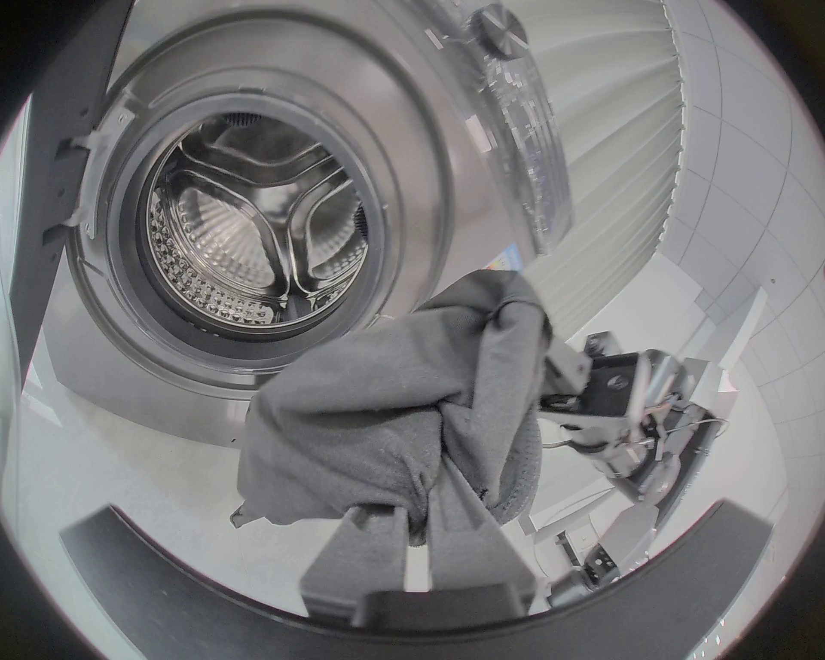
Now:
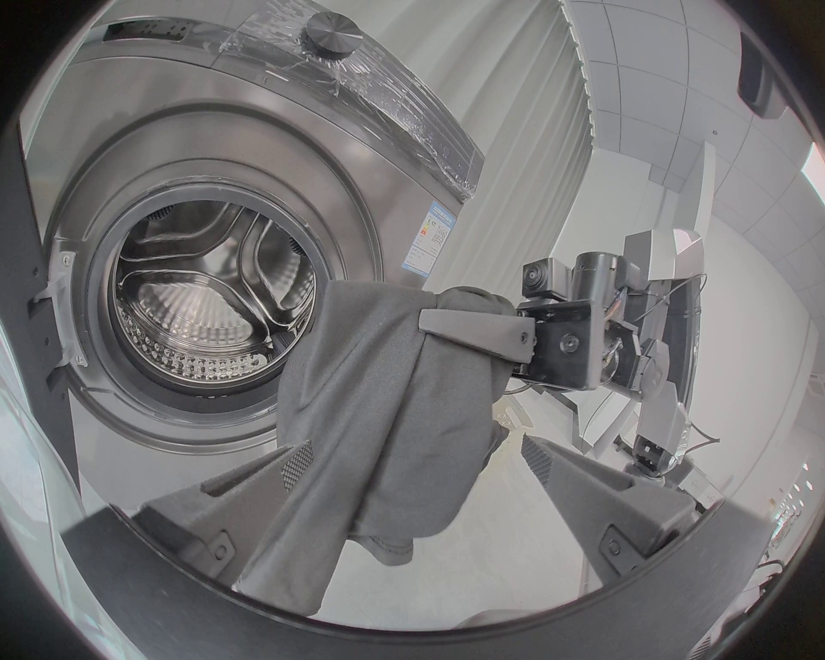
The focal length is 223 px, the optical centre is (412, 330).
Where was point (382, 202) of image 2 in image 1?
[467, 218]
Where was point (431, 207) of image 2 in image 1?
[508, 247]
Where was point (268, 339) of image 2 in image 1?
[284, 298]
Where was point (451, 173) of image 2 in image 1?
[543, 224]
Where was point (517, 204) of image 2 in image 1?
[569, 275]
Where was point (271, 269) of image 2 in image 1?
[318, 232]
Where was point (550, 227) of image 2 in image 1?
[587, 308]
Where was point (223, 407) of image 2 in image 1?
[209, 346]
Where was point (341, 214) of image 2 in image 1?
[423, 211]
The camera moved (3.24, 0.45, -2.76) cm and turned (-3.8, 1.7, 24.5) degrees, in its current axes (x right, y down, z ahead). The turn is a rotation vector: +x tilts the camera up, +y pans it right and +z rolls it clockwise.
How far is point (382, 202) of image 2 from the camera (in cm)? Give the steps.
In image 1: (467, 218)
Lens distortion: too large to triangulate
Depth ≈ 24.9 cm
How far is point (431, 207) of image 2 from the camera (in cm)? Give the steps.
In image 1: (508, 247)
Lens distortion: too large to triangulate
Depth ≈ 29.9 cm
